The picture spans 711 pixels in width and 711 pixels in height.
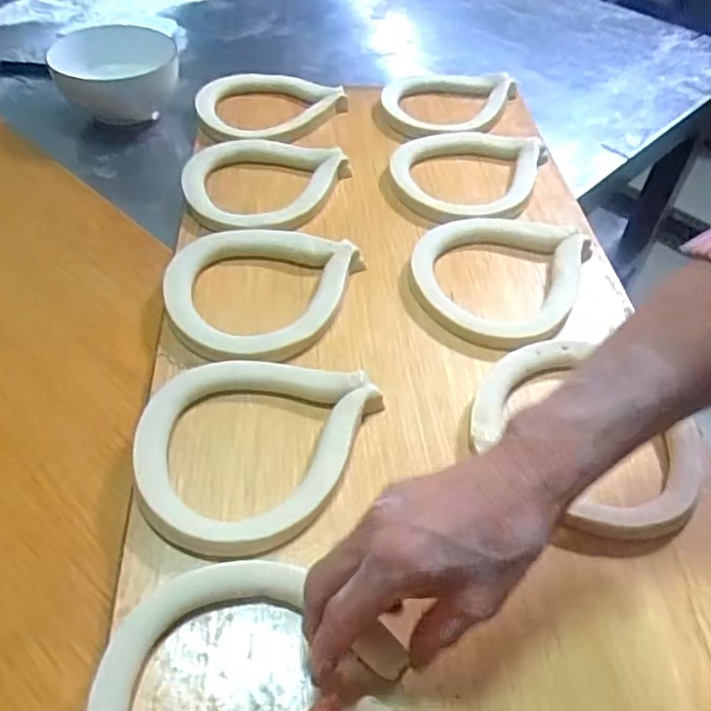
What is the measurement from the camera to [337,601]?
0.975 ft

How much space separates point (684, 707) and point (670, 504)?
11.8 cm

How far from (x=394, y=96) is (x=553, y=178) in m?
0.253

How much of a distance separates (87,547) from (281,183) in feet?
1.422

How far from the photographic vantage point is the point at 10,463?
1.416 feet

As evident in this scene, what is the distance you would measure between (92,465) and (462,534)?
27.1 centimetres

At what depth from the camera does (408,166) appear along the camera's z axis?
0.703 m

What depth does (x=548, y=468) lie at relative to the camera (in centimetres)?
29.2

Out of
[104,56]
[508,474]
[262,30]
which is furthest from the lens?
[262,30]

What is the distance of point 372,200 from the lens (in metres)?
0.647

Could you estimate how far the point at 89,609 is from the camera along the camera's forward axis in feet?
1.213

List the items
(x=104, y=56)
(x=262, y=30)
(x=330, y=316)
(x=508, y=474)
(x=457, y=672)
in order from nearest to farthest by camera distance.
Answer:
(x=508, y=474) < (x=457, y=672) < (x=330, y=316) < (x=104, y=56) < (x=262, y=30)

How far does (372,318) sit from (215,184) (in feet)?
0.825

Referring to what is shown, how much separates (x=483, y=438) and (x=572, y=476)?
15.4 cm

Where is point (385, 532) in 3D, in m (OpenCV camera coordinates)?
(0.013, 0.081, 0.289)

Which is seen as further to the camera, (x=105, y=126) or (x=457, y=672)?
(x=105, y=126)

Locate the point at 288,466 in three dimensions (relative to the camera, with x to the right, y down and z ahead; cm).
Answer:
(-4.6, 7.6, 43.6)

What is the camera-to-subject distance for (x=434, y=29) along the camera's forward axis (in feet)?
3.248

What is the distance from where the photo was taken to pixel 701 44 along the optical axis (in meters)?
0.967

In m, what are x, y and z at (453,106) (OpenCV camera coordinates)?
(0.124, -0.314, 0.799)

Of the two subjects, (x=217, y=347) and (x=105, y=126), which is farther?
(x=105, y=126)

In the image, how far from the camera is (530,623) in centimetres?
37.3

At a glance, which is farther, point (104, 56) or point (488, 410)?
point (104, 56)
